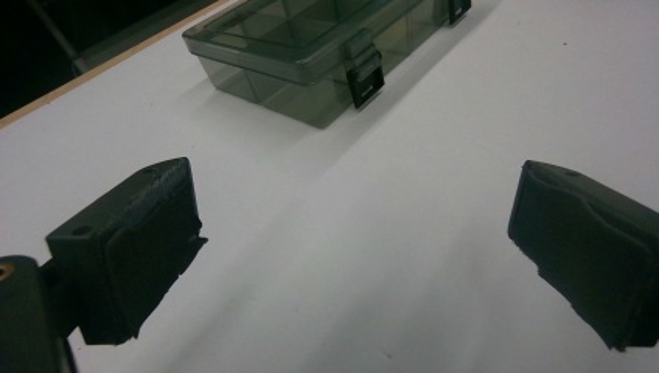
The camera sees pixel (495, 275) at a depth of 126 millimeters.
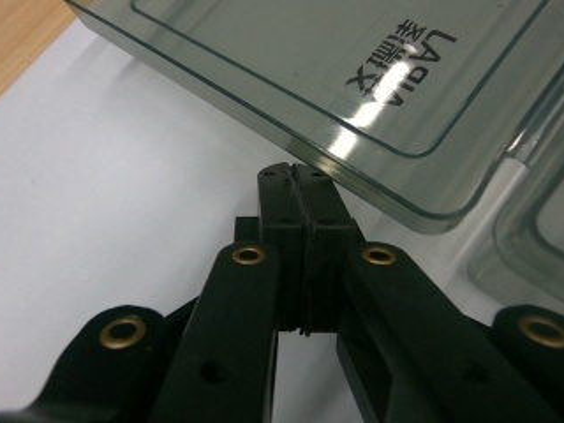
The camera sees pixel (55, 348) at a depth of 112 millimeters.
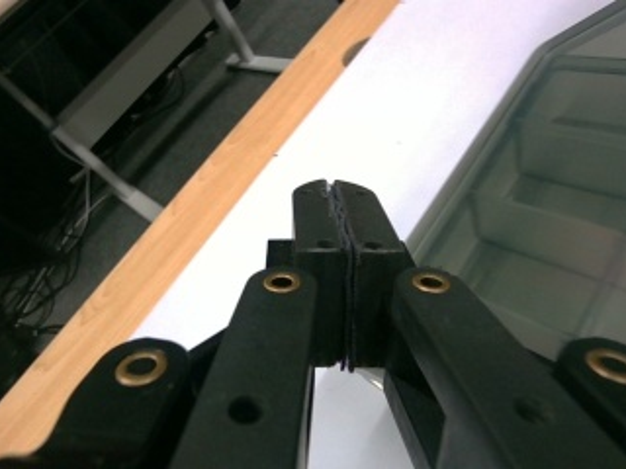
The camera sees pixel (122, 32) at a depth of 1608 millimeters.
